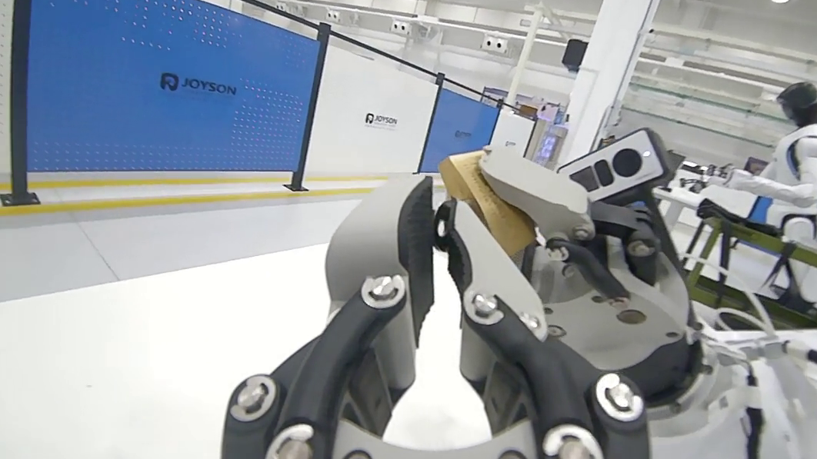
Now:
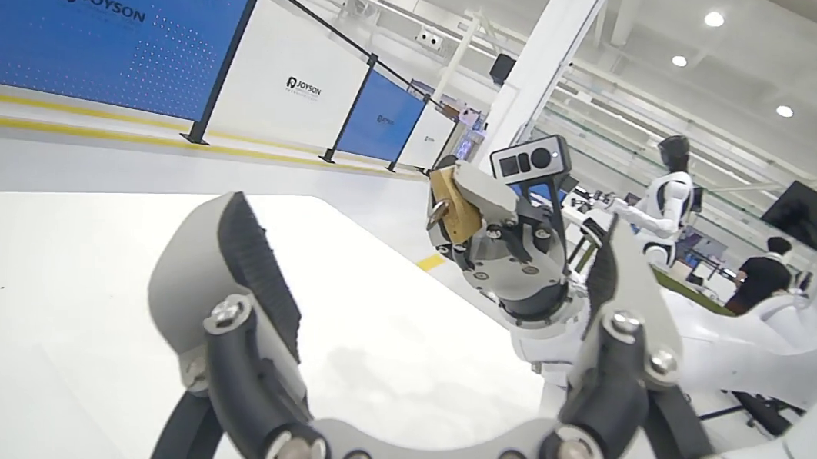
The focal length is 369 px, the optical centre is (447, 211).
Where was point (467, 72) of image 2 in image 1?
[538, 67]
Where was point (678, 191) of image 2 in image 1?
[813, 147]
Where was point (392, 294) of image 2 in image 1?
hidden
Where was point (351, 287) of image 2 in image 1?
[435, 329]
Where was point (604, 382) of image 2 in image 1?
on the gripper
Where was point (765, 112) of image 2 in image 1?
out of view
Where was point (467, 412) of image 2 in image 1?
out of view
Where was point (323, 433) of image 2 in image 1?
on the gripper
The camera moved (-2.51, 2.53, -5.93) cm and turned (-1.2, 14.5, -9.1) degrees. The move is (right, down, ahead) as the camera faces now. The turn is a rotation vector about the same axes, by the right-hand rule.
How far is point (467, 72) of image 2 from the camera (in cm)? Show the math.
In image 1: (538, 67)
Lens distortion: small
With the camera's turn undone = (538, 67) rotated by (1.2, -14.5, 9.1) degrees = (465, 72)
Parallax in x = 465 - 467 = -2 px, too small to triangulate
Estimated depth: about 725.5 cm
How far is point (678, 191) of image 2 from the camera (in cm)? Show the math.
In image 1: (813, 147)
Lens distortion: too large to triangulate
Estimated depth: about 235.7 cm
